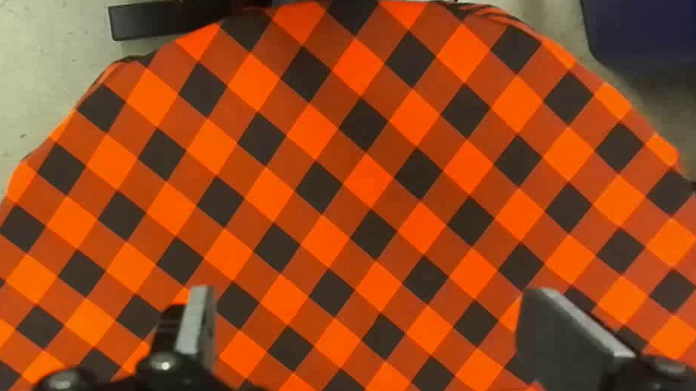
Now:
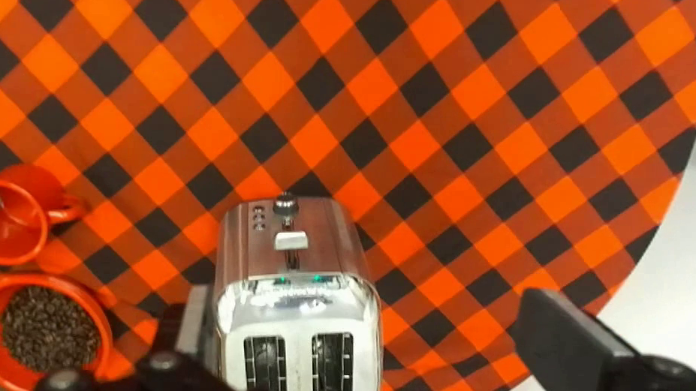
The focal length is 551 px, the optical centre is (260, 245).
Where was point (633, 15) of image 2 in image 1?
[639, 233]
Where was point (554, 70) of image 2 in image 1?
[586, 287]
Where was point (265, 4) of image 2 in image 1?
[325, 286]
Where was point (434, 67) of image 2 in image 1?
[480, 305]
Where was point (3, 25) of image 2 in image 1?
[109, 345]
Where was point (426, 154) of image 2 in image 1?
[493, 377]
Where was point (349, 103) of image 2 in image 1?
[414, 348]
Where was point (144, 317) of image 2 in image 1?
out of view
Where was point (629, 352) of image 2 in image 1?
on the gripper
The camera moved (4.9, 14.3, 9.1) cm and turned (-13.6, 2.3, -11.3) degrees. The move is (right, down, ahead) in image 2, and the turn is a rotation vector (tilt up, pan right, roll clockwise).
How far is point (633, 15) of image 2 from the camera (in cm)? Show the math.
In image 1: (639, 233)
Lens distortion: small
Without the rotation = (639, 233) rotated by (13.6, -2.3, 11.3) degrees = (621, 175)
Shift in y = 175 - 15 = 160 px
Pixels from centre = 175 - 245 = -70 px
Depth = (focal length * move down - pixels from centre * move ahead) / shift = (551 * 14.3 - (-70) * 9.1) / 160 = (7879.3 - (-637)) / 160 = 8516.3 / 160 = 53.2 cm
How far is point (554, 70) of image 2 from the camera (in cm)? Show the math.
In image 1: (586, 287)
Lens distortion: small
Without the rotation = (586, 287) rotated by (13.6, -2.3, 11.3) degrees = (555, 217)
Shift in y = 217 - 70 = 147 px
Pixels from centre = 217 - 245 = -28 px
Depth = (focal length * move down - pixels from centre * move ahead) / shift = (551 * 14.3 - (-28) * 9.1) / 147 = (7879.3 - (-254.8)) / 147 = 8134.1 / 147 = 55.3 cm
